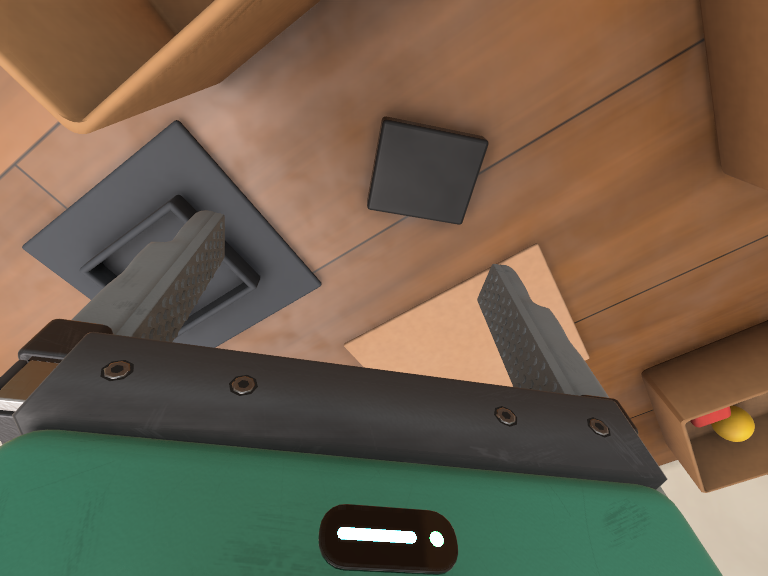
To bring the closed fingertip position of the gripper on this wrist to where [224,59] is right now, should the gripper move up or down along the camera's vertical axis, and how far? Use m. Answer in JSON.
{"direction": "up", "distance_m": 0.069}

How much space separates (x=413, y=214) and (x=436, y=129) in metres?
0.046

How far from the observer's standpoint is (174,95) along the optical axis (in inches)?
5.20

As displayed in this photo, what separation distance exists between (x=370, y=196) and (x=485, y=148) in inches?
2.55

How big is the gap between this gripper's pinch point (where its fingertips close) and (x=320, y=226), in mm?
79

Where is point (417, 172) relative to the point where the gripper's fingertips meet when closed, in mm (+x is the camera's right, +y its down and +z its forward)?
(27, -49, 41)

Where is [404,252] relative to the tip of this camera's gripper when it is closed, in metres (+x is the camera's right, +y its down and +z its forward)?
(0.023, -0.011, 0.081)

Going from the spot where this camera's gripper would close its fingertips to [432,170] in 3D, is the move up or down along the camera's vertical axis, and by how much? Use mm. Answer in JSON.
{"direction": "up", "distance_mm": 50}

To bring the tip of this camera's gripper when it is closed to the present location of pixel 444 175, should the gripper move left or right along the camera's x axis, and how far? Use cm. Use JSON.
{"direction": "right", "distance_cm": 4.2}

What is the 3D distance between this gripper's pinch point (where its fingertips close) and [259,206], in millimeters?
93

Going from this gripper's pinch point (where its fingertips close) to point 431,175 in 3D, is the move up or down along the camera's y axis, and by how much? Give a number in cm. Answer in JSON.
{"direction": "up", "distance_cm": 4.8}

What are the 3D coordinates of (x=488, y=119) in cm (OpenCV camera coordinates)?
(5.5, -8.8, 20.4)

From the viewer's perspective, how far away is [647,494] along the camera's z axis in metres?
0.068

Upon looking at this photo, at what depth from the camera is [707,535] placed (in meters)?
1.596

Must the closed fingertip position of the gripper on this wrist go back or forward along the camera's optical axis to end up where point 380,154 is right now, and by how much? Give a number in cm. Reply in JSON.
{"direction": "forward", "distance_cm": 3.5}

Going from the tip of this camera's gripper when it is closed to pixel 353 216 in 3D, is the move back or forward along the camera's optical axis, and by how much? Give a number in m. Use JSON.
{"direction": "forward", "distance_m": 0.066}

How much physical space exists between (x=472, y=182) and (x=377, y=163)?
5.2 centimetres

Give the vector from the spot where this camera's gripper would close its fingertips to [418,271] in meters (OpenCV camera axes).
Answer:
(0.032, 0.001, 0.090)

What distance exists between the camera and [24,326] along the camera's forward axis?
0.864 ft

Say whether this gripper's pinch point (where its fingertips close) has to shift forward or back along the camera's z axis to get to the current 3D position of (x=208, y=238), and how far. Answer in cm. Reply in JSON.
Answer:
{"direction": "back", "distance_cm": 2.9}
